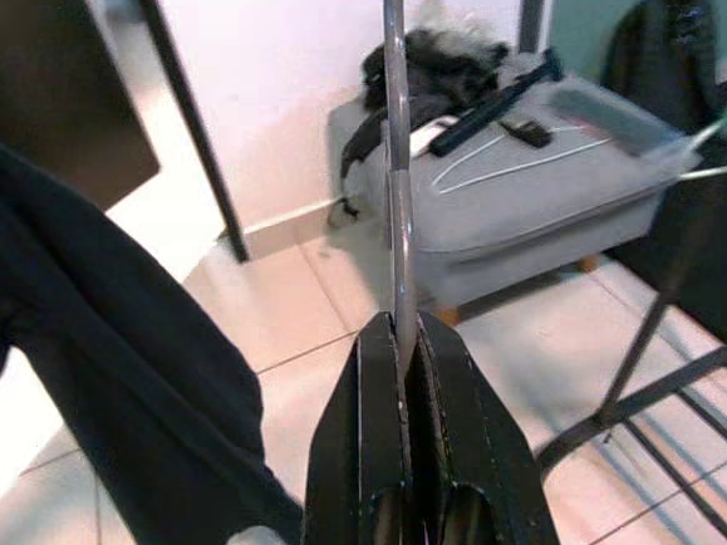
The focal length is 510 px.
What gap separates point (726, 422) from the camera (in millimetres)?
816

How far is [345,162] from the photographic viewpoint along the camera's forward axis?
3.483ft

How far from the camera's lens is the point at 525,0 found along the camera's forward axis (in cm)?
119.7

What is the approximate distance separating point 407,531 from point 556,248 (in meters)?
0.910

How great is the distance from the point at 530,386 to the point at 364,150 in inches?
21.23

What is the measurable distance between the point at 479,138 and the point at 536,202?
0.563 ft

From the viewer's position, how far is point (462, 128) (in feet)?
2.946

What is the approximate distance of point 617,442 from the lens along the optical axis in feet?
2.716

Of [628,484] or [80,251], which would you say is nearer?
[80,251]

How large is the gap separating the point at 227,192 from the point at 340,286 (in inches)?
13.79

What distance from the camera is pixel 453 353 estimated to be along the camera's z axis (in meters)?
0.084

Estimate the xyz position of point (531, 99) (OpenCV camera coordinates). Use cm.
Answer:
(32.5, -33.3, 96.6)

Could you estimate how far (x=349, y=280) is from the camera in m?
1.157

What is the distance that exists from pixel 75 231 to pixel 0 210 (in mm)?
41

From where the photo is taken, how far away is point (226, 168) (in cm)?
114.4

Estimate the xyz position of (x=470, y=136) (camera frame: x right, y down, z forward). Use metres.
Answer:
(0.192, -0.245, 0.906)

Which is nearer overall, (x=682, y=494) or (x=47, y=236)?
(x=47, y=236)

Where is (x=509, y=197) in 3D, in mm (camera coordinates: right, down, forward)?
(234, -120, 809)

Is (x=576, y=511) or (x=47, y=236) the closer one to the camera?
(x=47, y=236)

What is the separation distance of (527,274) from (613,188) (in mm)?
203

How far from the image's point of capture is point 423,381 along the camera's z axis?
3.17 inches
